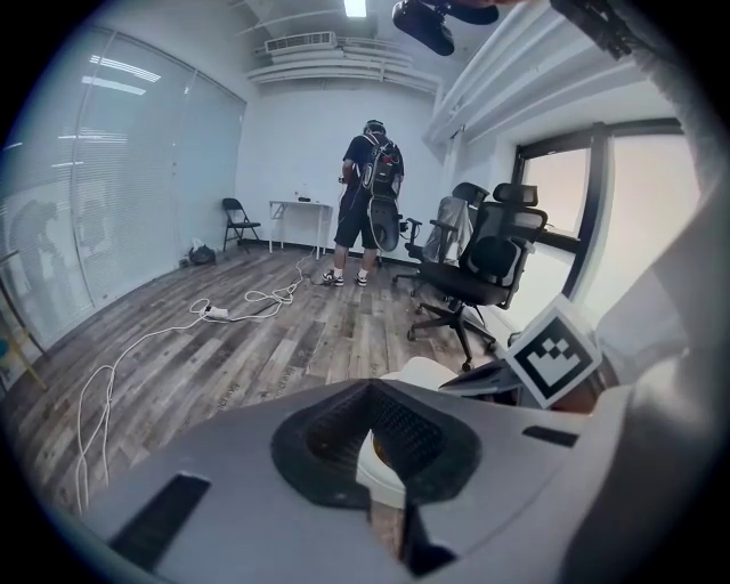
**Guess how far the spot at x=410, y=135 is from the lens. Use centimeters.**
194 cm

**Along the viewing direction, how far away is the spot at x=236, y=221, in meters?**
2.33 m

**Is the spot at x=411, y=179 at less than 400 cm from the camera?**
Yes

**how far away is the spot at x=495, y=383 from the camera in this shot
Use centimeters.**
15 cm

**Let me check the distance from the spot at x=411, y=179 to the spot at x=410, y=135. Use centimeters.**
69 cm

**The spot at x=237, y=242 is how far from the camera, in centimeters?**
247 cm

